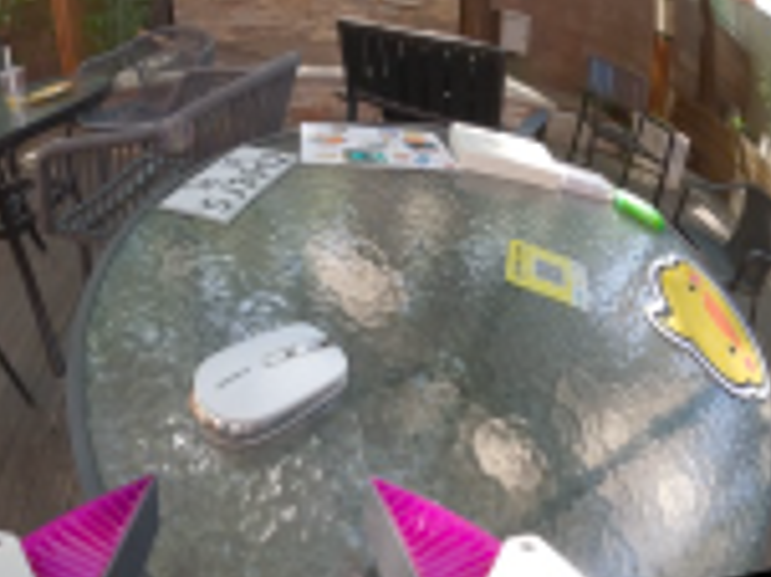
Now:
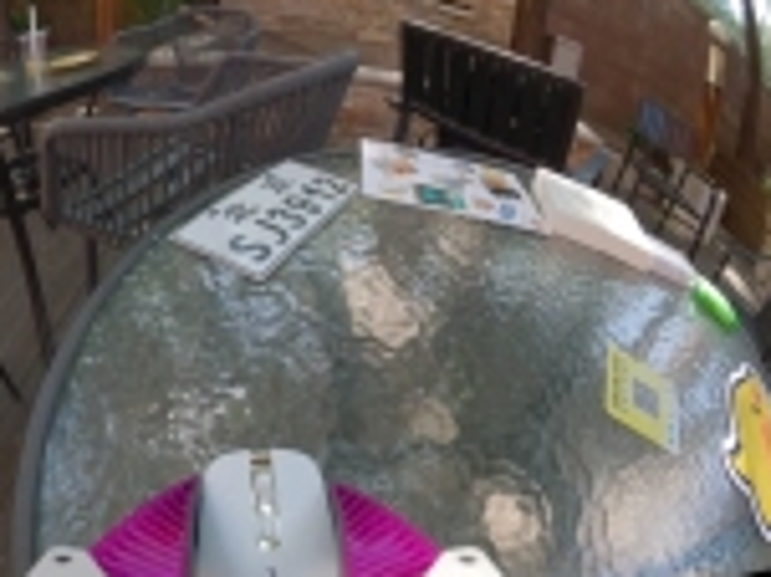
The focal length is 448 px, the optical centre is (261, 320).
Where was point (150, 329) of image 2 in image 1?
[152, 261]
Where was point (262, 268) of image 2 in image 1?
[228, 216]
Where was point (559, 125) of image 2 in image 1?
[487, 90]
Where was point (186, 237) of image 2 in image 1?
[167, 205]
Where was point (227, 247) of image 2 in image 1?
[200, 206]
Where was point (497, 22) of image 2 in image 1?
[443, 6]
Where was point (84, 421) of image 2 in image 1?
[112, 317]
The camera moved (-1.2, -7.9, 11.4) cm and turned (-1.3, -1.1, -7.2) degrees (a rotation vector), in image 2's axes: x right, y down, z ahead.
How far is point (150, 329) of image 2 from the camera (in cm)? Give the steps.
Match in image 1: (152, 261)
Lens distortion: small
Corrected for the turn = (152, 261) rotated by (1.3, 1.1, 7.2) degrees = (170, 238)
Parallax in y = 238 − 329 = -91 px
Pixels from centre = 238 − 320 = -82 px
Depth = (focal length × move down − pixels from centre × move ahead) ÷ parallax = (448 × (-7.9) − (-82) × 11.4) ÷ (-91) = (-3539.2 − (-934.8)) ÷ (-91) = -2604.4 ÷ (-91) = 28.6 cm
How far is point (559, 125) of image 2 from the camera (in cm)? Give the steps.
Match in image 1: (487, 90)
Lens distortion: too large to triangulate
Depth by eye ≈ 71.3 cm
